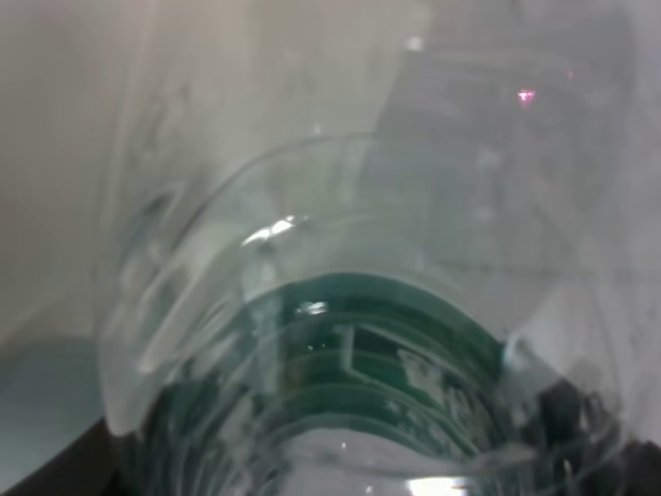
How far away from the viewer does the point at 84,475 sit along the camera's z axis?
8.8 centimetres

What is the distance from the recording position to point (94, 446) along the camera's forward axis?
0.092 metres

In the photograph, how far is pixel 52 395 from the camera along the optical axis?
0.758 ft

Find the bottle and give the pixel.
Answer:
(341,311)

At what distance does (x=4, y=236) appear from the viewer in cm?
22.0

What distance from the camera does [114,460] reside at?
98mm

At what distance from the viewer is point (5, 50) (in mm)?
207

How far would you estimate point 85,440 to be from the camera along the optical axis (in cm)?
8.7
